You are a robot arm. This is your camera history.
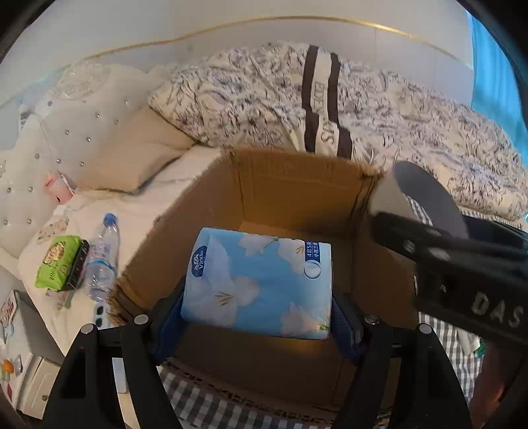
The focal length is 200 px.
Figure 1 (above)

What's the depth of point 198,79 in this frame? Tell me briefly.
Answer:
Along the camera's viewing axis, point 198,79 is 54 cm out.
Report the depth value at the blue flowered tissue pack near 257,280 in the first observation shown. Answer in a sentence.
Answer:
The range from the camera to the blue flowered tissue pack near 257,280 in the first observation shown is 9 cm.
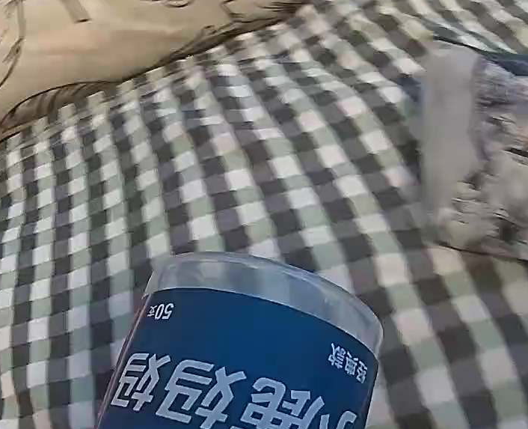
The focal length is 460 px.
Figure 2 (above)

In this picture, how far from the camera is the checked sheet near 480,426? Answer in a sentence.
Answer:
The checked sheet near 480,426 lies at roughly 10 cm from the camera.
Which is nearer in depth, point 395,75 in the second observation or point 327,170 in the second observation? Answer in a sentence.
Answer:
Checking point 395,75 in the second observation against point 327,170 in the second observation, the one with less depth is point 327,170 in the second observation.
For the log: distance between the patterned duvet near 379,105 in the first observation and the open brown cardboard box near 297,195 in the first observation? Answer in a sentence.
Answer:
The patterned duvet near 379,105 in the first observation and the open brown cardboard box near 297,195 in the first observation sit about 58 cm from each other.
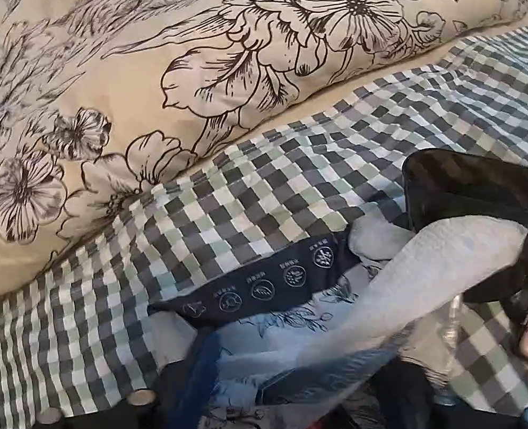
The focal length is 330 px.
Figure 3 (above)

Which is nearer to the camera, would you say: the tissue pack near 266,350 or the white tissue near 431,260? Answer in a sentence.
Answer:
The nearer to the camera, of the tissue pack near 266,350 and the white tissue near 431,260, is the white tissue.
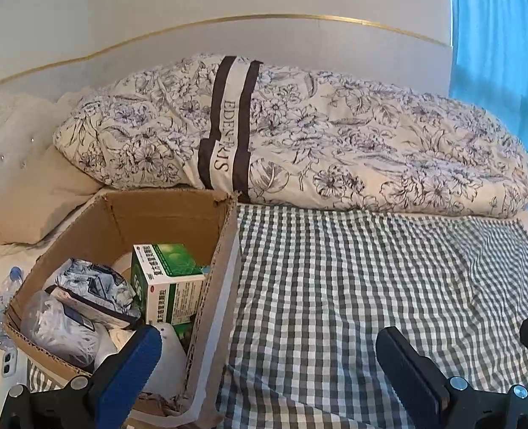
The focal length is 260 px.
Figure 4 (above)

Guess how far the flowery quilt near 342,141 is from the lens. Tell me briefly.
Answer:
The flowery quilt near 342,141 sits 70 cm from the camera.
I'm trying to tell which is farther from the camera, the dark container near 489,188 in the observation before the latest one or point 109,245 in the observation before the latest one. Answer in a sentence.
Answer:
Of the dark container near 489,188 in the observation before the latest one and point 109,245 in the observation before the latest one, the one sitting further away is point 109,245 in the observation before the latest one.
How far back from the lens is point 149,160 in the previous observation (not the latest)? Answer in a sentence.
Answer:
Point 149,160 in the previous observation (not the latest) sits 20 cm from the camera.
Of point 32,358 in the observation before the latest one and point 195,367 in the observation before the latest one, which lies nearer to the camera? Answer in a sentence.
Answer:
Between point 32,358 in the observation before the latest one and point 195,367 in the observation before the latest one, the one that comes first in depth is point 195,367 in the observation before the latest one.
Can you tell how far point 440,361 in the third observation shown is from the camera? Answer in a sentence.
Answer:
The distance between the lens and point 440,361 in the third observation shown is 9 cm.
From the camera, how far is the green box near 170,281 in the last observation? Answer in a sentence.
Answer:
From the lens, the green box near 170,281 in the last observation is about 28 cm away.
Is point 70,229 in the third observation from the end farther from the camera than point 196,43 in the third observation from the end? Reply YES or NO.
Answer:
NO
